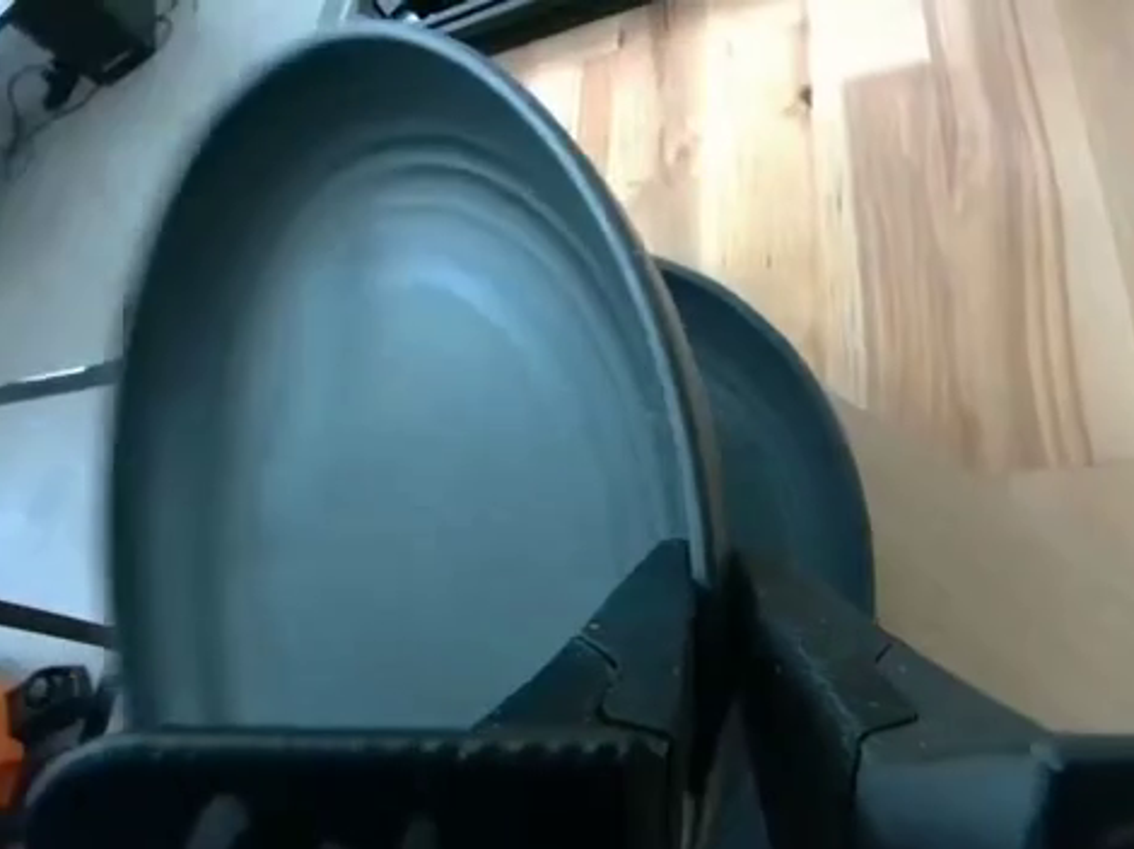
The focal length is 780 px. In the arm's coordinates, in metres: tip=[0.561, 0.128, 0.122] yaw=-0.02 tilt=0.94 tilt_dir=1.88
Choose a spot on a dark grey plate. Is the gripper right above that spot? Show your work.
Dark grey plate: pixel (411, 437)
Where the gripper would land: (722, 576)
Error right in the picture ≈ -0.051 m
Error up in the picture ≈ 0.028 m
Picture right, in the arm's axes = (cos(yaw), sin(yaw)) = (cos(-0.02), sin(-0.02)) = (1.000, -0.020)
Picture up, in the arm's axes = (-sin(yaw), cos(yaw)) = (0.020, 1.000)
Move = error right × picture right + error up × picture up = -0.051 × (1.000, -0.020) + 0.028 × (0.020, 1.000) = (-0.050, 0.029) m
New position = tip + move = (0.561, 0.128) + (-0.050, 0.029) = (0.511, 0.157) m
Length of the move = √((-0.050)² + 0.029²) = 0.058 m
Lined up (within 0.02 m)? 0.058 ≥ 0.02, so no
